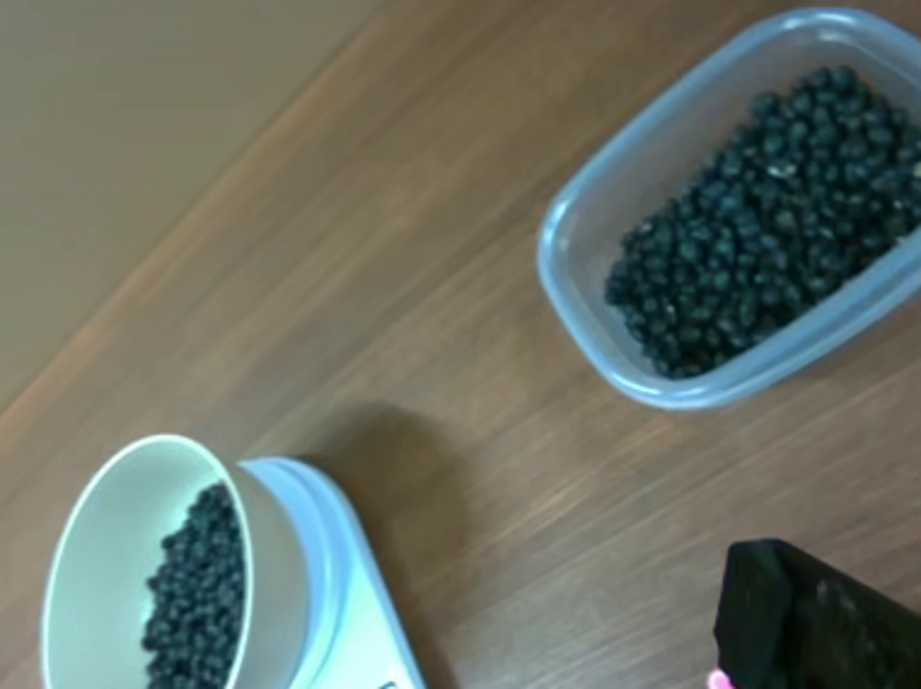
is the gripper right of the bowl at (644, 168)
No
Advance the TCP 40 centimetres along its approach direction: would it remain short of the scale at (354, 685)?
No
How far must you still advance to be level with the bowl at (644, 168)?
~26 centimetres
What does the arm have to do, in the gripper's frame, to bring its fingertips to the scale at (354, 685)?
1 centimetre left / 27 centimetres down / 20 centimetres forward
